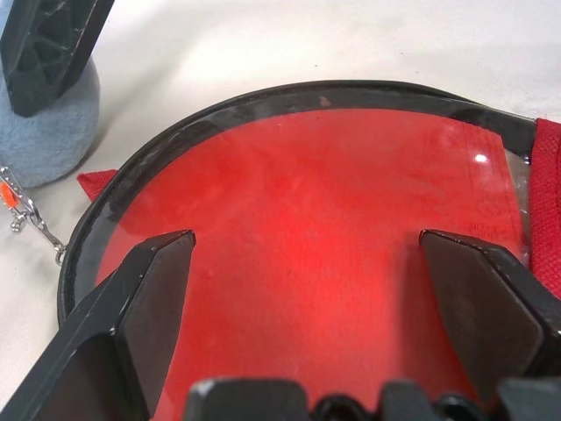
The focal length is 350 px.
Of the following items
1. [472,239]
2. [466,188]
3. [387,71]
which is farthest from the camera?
[387,71]

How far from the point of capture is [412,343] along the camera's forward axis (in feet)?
0.297

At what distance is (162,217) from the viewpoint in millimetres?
132

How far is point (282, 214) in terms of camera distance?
4.79 inches

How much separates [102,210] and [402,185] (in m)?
0.111

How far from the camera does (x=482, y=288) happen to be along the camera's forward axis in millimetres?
73

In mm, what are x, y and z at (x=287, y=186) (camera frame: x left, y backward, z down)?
(-2, -128, -10)

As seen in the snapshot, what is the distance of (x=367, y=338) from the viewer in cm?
9.3

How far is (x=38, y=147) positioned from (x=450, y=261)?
17.1 cm

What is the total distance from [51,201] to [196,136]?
0.084m

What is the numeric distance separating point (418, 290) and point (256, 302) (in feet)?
0.155

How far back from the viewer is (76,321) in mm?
59

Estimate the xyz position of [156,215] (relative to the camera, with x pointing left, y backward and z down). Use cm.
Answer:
(4.8, -13.3, 0.1)

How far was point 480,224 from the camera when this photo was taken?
10.7cm

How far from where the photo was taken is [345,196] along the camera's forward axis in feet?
0.399

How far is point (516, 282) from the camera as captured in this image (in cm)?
6.6

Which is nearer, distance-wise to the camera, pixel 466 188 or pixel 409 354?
pixel 409 354

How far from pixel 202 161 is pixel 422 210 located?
0.088 meters

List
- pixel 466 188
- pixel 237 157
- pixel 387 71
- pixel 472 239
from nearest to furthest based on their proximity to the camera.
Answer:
pixel 472 239
pixel 466 188
pixel 237 157
pixel 387 71

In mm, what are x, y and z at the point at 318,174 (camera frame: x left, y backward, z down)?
(-14, -129, -14)

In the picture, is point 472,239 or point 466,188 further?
point 466,188

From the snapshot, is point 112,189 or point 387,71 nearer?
point 112,189
